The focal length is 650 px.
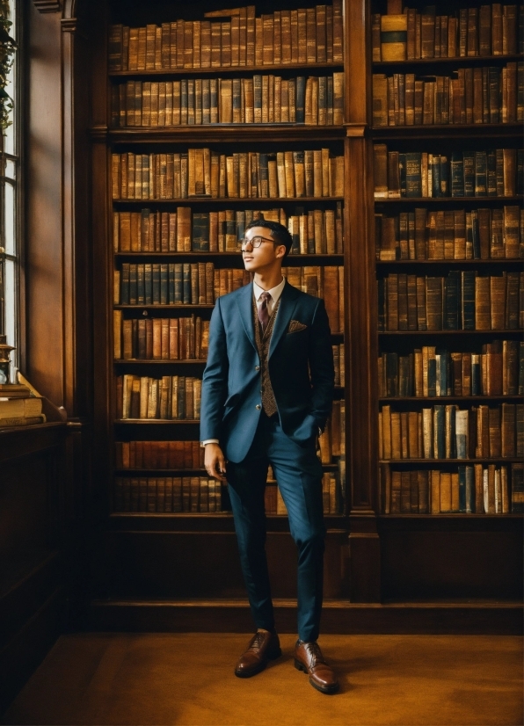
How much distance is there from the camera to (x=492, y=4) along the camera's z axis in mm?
3074

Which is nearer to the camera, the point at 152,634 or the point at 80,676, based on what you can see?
the point at 80,676

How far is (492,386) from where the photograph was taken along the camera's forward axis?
3100 mm

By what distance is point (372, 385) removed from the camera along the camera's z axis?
309 centimetres

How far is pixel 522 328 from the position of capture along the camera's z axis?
3.10 m

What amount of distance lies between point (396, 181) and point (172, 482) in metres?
1.81

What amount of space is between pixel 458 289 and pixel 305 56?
1.34 metres

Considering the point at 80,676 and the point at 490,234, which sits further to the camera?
the point at 490,234

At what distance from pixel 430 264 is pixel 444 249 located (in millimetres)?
177

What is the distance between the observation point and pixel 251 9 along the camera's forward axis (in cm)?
315

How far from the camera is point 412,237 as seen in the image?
313 cm

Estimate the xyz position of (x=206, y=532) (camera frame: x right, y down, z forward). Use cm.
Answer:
(-27, 82, 317)

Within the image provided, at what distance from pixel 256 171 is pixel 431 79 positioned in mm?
991

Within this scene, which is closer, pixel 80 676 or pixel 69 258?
pixel 80 676

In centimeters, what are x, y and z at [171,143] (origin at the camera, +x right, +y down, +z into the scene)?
(-46, -112, 331)

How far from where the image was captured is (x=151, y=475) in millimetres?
3348

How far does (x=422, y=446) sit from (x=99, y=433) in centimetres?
156

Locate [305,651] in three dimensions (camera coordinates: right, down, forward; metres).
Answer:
(0.17, 1.13, 2.55)

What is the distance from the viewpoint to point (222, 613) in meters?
3.04

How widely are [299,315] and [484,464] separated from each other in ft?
4.23

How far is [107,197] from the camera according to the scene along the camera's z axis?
316cm
